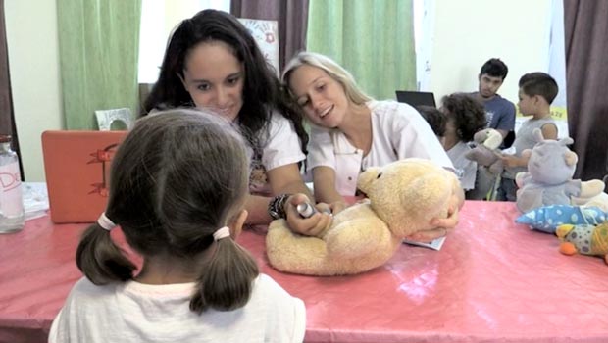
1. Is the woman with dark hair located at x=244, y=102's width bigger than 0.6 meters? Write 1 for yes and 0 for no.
0
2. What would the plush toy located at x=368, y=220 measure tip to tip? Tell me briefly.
Around 0.40 meters long.
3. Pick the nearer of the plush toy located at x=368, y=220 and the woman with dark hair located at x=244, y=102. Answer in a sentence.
Pretty sure it's the plush toy.
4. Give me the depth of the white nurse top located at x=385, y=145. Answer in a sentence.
That's 1.85 meters.
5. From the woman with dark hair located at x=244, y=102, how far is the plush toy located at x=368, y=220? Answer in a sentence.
I'd say 0.58 meters.
